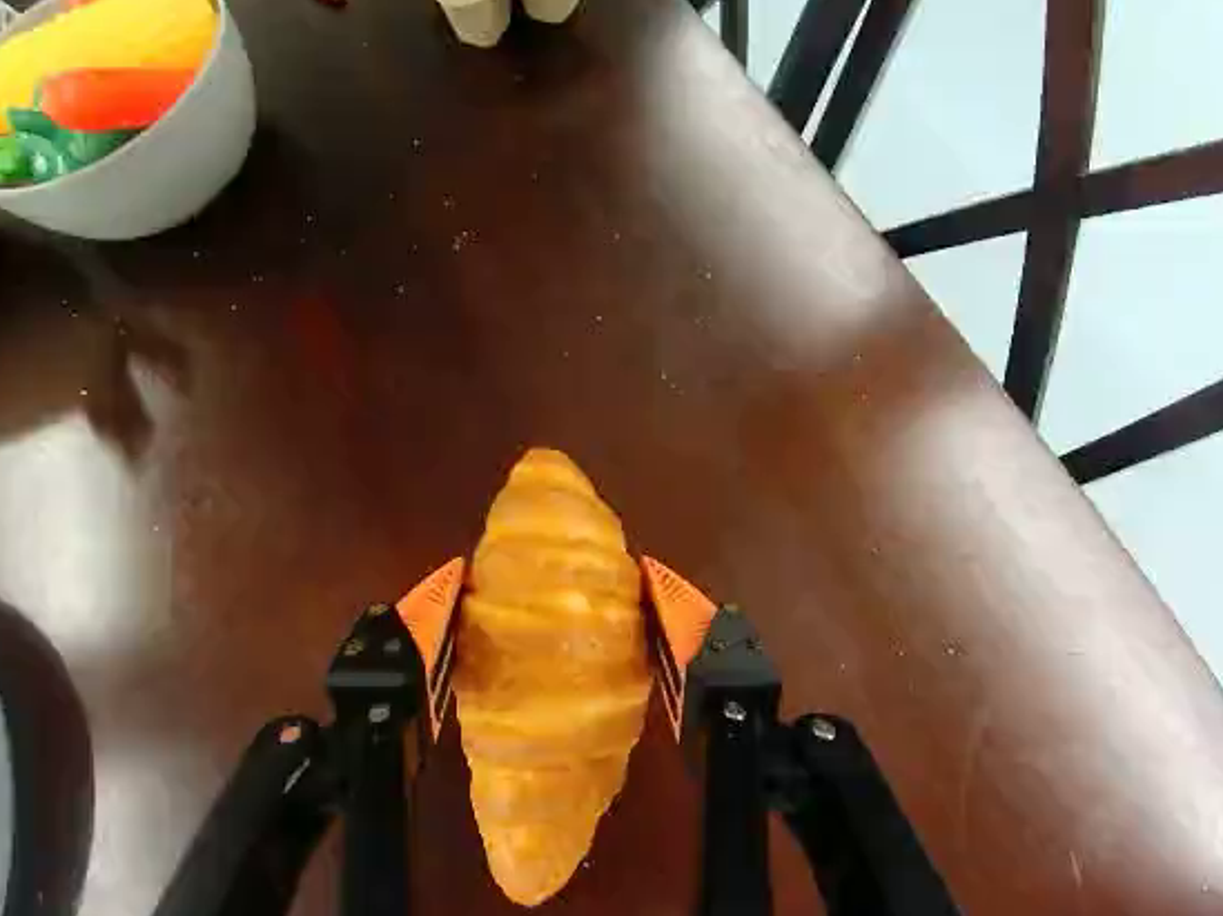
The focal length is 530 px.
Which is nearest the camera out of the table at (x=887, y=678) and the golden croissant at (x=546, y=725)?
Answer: The golden croissant is nearer the lens.
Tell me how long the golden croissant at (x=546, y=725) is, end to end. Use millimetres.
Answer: Approximately 132 millimetres.
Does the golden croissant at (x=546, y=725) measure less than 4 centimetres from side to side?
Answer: no
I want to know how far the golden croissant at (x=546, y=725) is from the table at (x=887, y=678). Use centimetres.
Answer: Roughly 13.5 centimetres.
